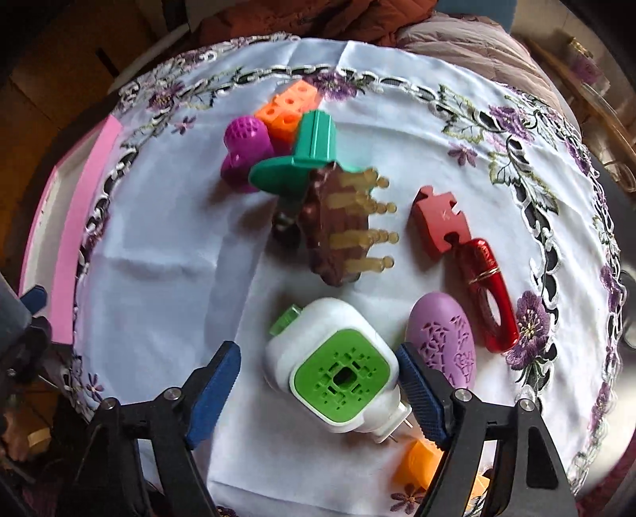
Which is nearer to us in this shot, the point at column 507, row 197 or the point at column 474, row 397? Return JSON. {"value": "point at column 474, row 397"}
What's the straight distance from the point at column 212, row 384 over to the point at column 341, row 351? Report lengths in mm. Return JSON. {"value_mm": 51}
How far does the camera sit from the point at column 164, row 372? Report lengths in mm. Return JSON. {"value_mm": 133}
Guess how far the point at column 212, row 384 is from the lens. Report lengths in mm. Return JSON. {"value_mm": 80}
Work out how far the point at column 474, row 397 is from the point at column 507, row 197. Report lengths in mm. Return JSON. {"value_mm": 169}
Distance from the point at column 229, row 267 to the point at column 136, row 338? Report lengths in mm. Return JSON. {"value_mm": 92}
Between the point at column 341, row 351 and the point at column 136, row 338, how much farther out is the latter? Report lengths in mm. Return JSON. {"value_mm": 48}
